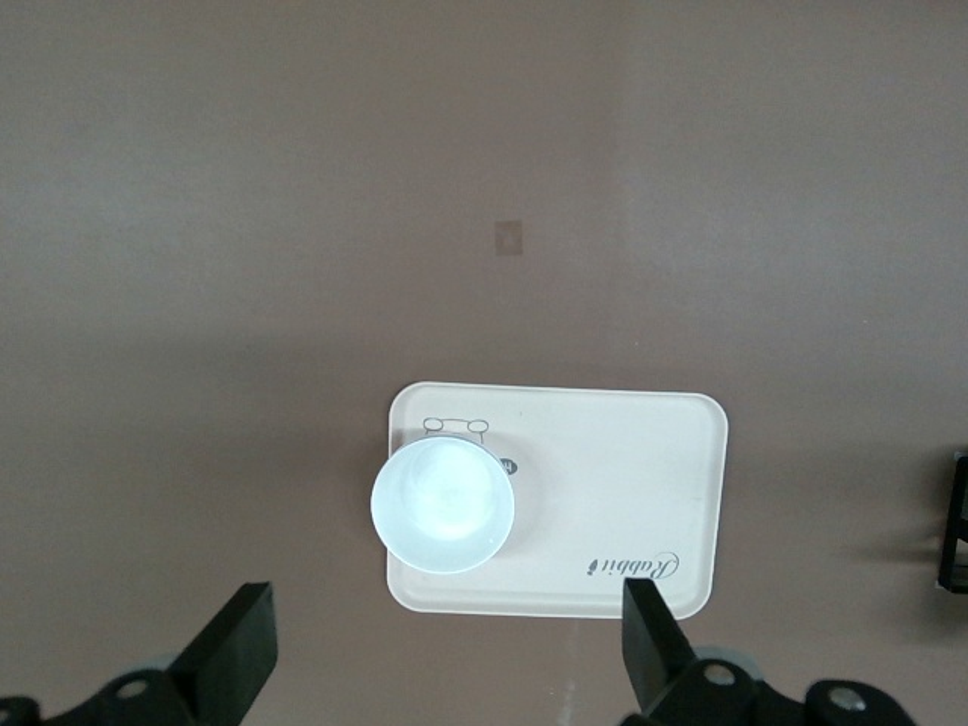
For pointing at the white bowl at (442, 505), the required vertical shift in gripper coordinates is down.
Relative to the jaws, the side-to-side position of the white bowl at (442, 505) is 32 millimeters left.
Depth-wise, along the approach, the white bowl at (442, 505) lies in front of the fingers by 357 millimeters.
